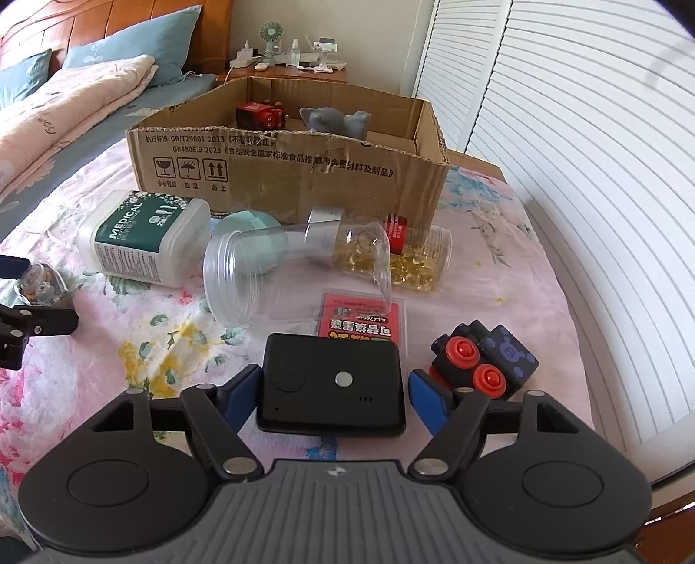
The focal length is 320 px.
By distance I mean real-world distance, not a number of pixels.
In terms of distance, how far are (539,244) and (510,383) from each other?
0.214 metres

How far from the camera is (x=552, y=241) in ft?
1.373

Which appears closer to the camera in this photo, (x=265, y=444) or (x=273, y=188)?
(x=265, y=444)

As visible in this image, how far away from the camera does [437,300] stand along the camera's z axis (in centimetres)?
21.6

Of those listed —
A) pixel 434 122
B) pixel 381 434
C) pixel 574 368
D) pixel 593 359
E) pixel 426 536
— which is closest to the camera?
pixel 426 536

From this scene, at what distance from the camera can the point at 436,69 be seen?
97.3cm

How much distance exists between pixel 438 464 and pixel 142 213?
0.695ft

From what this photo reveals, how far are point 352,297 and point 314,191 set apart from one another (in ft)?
0.266

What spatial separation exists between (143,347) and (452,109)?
1.043m

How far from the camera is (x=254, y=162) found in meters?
0.209

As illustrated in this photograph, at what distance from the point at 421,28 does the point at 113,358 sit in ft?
5.184

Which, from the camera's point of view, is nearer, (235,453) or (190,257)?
(235,453)

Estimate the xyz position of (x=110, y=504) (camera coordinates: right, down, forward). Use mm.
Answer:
(-39, 36, 37)

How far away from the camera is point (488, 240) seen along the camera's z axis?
0.901ft

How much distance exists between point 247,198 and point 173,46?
1.167 m

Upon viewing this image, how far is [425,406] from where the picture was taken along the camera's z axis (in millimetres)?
110

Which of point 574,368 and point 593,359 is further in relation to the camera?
point 593,359

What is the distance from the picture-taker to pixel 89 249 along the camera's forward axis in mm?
167

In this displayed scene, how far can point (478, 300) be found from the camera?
21.9 centimetres

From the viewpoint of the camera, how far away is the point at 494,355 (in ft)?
0.518

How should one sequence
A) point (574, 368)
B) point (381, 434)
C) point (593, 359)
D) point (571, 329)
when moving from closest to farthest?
point (381, 434), point (574, 368), point (571, 329), point (593, 359)

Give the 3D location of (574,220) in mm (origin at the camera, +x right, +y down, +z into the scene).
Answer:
(341, -110, 366)

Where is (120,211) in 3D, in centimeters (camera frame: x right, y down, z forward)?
(-14.7, -5.8, 17.8)
